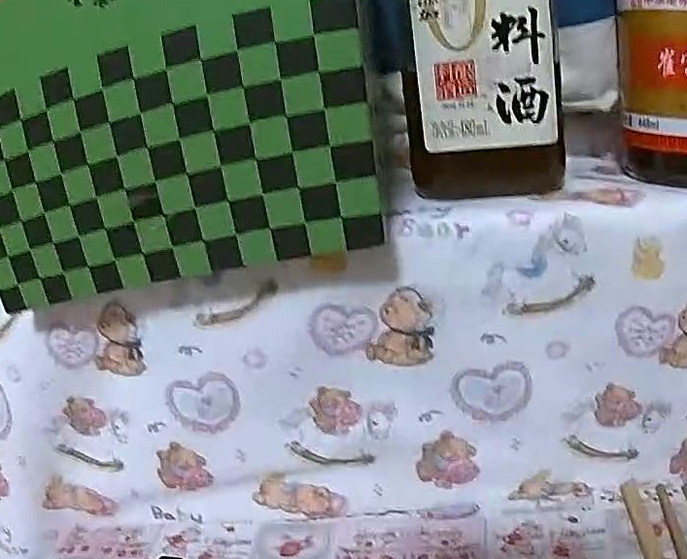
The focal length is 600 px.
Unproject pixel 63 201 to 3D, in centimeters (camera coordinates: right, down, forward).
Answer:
(-11.3, -3.5, 22.1)

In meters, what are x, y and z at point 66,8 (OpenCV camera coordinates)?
(-0.107, -0.105, 0.192)

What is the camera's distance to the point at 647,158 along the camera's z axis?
25.5 cm

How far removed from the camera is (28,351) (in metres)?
0.270

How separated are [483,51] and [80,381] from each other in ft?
0.787

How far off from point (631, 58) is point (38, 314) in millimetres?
303

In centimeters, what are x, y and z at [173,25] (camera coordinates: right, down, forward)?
(-6.2, -9.1, 19.3)

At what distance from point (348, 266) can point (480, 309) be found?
5.8cm

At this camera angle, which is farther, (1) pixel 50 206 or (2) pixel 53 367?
(2) pixel 53 367

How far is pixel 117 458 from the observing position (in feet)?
0.952

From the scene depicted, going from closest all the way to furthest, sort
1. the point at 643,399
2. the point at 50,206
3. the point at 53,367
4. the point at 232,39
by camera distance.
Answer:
1. the point at 232,39
2. the point at 50,206
3. the point at 643,399
4. the point at 53,367

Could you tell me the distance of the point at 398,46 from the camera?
25.3cm

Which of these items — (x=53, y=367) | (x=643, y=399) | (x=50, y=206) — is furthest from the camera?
(x=53, y=367)

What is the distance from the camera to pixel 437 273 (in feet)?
0.796

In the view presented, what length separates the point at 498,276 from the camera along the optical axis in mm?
240

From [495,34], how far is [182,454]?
243mm

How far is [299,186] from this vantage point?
8.38 inches

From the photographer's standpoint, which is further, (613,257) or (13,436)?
(13,436)

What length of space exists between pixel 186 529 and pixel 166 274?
0.503 feet

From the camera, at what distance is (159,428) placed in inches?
11.02

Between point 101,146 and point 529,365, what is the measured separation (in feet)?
0.660

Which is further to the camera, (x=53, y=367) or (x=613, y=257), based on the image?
(x=53, y=367)

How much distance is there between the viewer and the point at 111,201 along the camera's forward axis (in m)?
0.220
